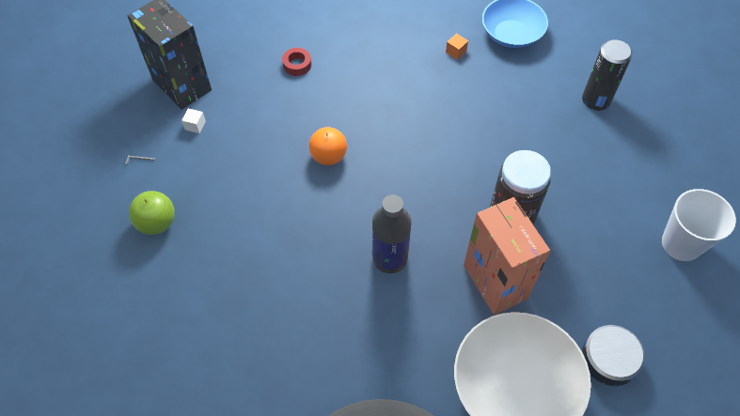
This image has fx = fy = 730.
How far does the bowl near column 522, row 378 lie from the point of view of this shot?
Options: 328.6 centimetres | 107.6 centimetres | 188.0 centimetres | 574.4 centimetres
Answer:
107.6 centimetres
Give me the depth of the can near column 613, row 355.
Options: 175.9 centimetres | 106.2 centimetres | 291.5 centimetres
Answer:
106.2 centimetres
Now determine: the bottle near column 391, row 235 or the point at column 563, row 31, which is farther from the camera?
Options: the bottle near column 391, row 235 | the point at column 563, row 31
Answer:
the point at column 563, row 31
